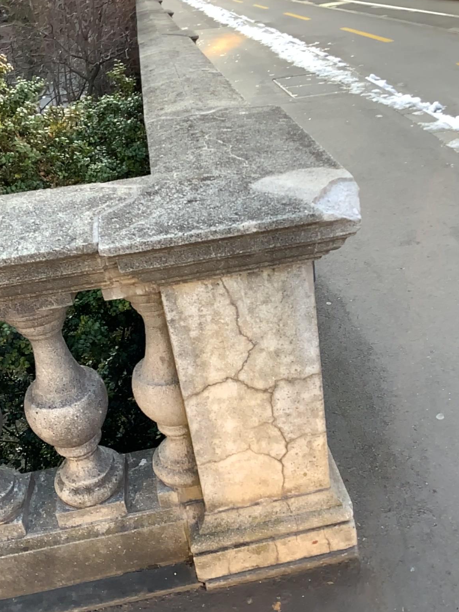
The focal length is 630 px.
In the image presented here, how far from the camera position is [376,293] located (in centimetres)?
301

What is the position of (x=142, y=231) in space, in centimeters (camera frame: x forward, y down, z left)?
(119, -14, 17)

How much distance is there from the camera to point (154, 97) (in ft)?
7.52

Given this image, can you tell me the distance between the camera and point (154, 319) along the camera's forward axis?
1.49m

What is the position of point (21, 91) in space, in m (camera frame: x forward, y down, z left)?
(3.02, -1.03, 1.01)

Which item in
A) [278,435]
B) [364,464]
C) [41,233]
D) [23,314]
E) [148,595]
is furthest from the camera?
[364,464]

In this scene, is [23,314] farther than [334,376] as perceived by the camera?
No

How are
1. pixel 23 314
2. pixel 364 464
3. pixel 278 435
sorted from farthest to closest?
pixel 364 464 > pixel 278 435 > pixel 23 314

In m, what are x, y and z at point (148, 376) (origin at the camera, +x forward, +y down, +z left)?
(1.59, 0.18, 0.20)

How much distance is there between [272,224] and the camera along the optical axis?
1183 mm

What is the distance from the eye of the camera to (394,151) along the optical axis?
4.89 m

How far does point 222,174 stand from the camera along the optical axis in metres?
1.36

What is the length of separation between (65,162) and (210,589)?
2030 mm

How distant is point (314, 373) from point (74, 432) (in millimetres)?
602

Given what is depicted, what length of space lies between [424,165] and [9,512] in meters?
3.82

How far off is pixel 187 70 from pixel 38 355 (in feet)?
6.01

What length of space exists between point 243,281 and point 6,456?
1848 mm

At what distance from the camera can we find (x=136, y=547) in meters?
1.76

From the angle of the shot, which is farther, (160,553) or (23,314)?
(160,553)

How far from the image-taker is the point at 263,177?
1.32m

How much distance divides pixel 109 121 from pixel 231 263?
2054 mm

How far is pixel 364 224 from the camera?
12.2 ft

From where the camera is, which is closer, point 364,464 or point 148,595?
point 148,595
